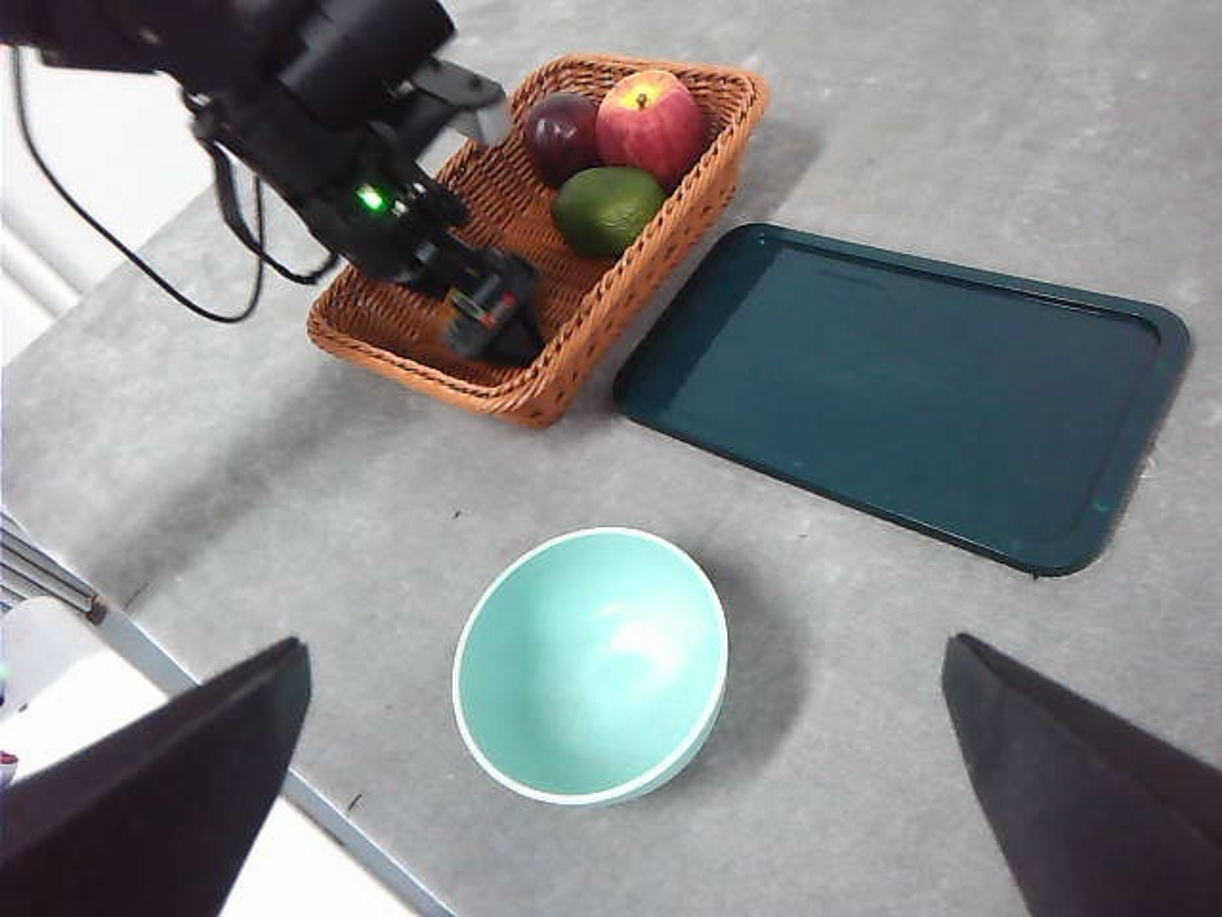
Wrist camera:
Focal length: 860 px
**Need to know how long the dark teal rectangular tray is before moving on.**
26.7 cm.

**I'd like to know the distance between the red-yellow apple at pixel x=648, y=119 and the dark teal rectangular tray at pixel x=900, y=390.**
23.1 cm.

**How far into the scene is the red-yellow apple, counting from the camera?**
53.2 cm.

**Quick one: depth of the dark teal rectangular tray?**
45.2 cm.

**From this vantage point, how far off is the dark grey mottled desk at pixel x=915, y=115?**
57.8 cm.

